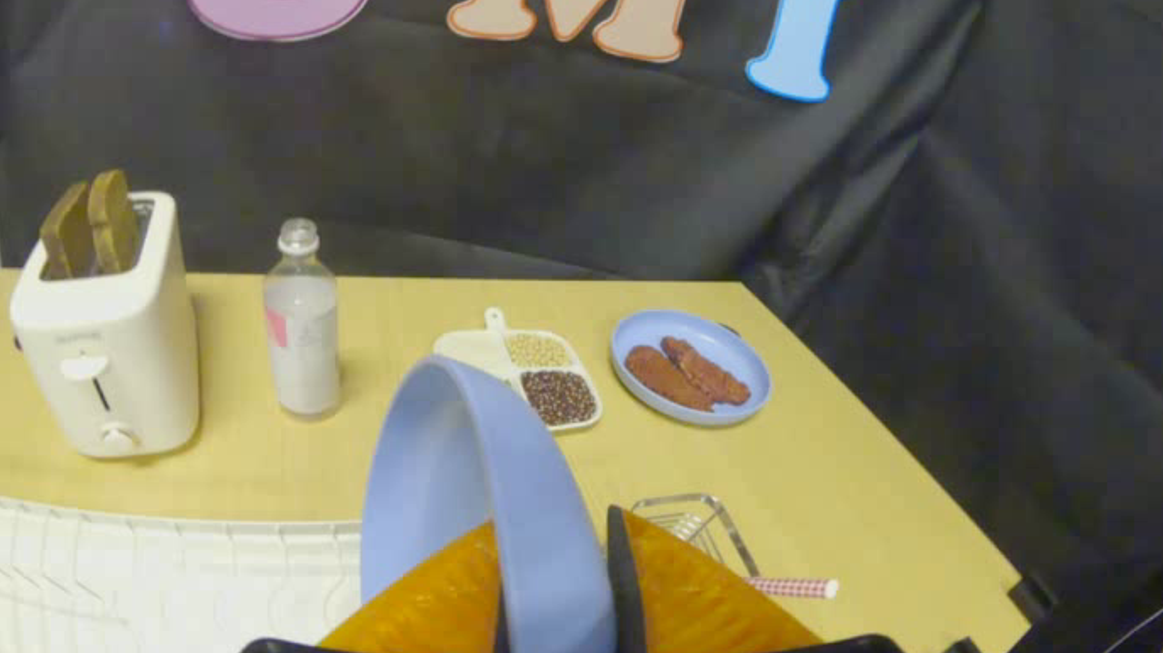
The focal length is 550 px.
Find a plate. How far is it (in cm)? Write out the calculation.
Position in the image: (659, 323)
Edges: (611, 343), (769, 395)
Size in the image = sqrt((769 - 611)^2 + (395 - 343)^2) = 166 px
Physical size: about 20.1 cm
Depth = focal length * physical size / size in the image = 550 * 20.1 / 166 = 66.6 cm
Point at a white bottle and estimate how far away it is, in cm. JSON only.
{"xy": [298, 285], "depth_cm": 39.5}
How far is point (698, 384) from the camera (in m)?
0.605
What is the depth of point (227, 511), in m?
0.344
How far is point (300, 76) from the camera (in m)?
0.627
